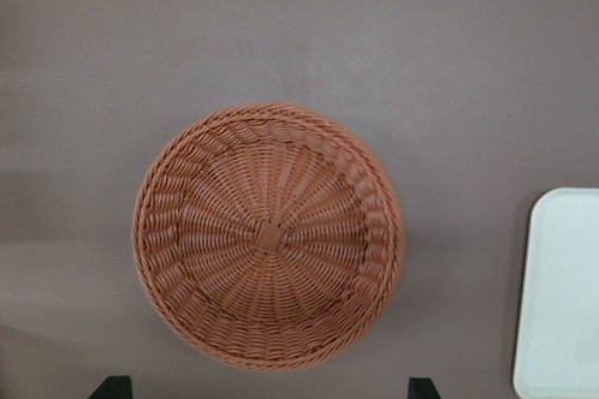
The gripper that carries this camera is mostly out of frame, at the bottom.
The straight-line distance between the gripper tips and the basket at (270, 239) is 38.0 centimetres.
